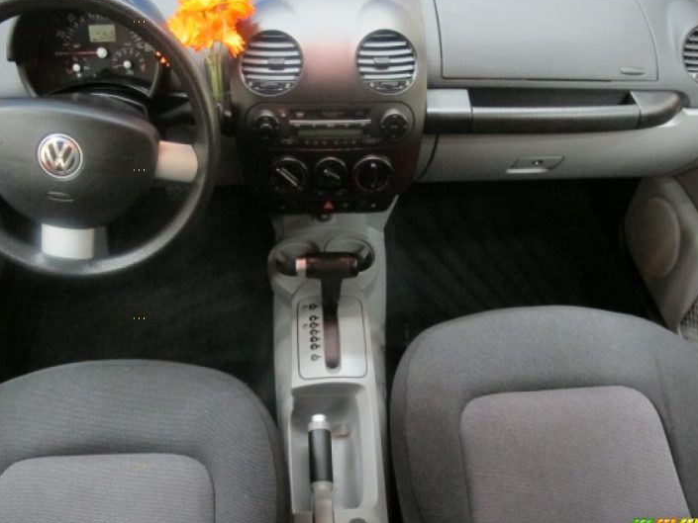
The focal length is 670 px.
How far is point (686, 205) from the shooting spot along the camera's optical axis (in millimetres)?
1378

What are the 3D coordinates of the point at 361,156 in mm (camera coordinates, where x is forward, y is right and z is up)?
(997, 19, 155)

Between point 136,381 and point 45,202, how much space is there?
299mm

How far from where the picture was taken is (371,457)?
42.3 inches

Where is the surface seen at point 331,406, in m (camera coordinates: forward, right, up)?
(1.18, -0.03, -0.26)

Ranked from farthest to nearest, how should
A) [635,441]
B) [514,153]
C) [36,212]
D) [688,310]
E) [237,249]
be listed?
[237,249], [688,310], [514,153], [635,441], [36,212]

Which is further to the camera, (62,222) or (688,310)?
(688,310)

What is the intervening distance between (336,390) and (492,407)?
0.28 meters

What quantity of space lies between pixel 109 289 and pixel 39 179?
861 mm

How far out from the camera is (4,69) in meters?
1.02

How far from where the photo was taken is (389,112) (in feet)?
3.07

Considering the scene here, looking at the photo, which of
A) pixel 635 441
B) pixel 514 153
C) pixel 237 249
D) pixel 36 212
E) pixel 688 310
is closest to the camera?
pixel 36 212

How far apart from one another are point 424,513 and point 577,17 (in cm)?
78

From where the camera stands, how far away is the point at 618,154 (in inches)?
46.2

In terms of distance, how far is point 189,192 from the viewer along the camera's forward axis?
799 millimetres

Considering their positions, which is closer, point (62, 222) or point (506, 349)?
point (62, 222)

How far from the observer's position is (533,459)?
93cm

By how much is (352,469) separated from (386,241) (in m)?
0.69

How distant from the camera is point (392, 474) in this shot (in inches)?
44.5

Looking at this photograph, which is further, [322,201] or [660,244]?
[660,244]

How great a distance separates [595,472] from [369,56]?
25.3 inches

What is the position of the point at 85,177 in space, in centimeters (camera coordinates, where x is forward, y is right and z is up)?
(76, -30, 10)

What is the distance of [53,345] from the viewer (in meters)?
1.49
